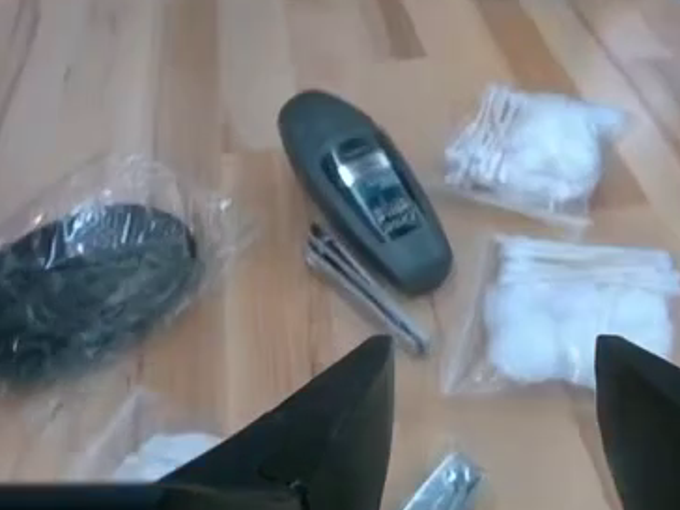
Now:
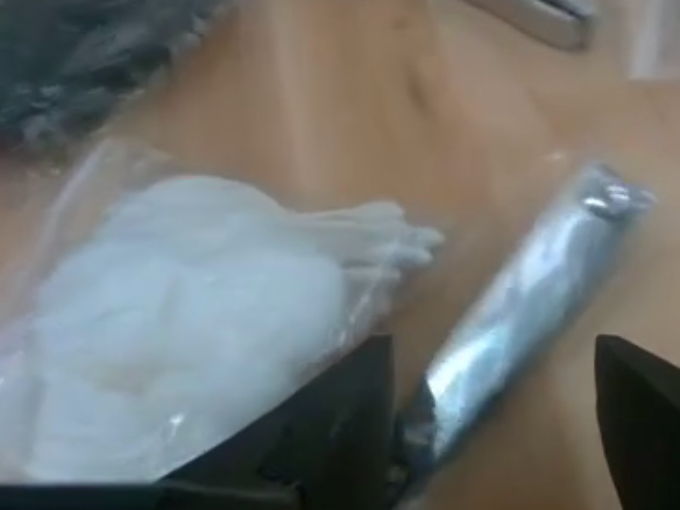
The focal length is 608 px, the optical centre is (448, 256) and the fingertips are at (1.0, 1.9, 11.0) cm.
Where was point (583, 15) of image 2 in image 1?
[421, 342]
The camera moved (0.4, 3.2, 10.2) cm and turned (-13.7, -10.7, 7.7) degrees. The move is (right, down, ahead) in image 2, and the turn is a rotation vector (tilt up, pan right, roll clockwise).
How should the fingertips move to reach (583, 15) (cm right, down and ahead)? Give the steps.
Match in image 1: (421, 342)
Lens distortion: small
With the camera's turn undone = (421, 342) rotated by (13.7, 10.7, -7.7) degrees = (537, 191)
Shift in y = 191 − 15 = 176 px
Pixels from centre = 191 − 256 = -65 px
Depth = (focal length × move down − pixels from centre × move ahead) / shift = (608 × 3.2 − (-65) × 10.2) / 176 = (1945.6 − (-663)) / 176 = 2608.6 / 176 = 14.8 cm
Right of the camera = (x − centre x) × depth / focal length = (583 − 448) × 14.8 / 608 = 3.3 cm
Down from the camera = (y − centre y) × depth / focal length = (15 − 256) × 14.8 / 608 = -5.9 cm
Offset = (right, down, depth) − fingertips = (3.3, -5.9, 14.8) − (1.0, 1.9, 11.0) = (2.3, -7.8, 3.8) cm
Is that point where the fingertips would close? no
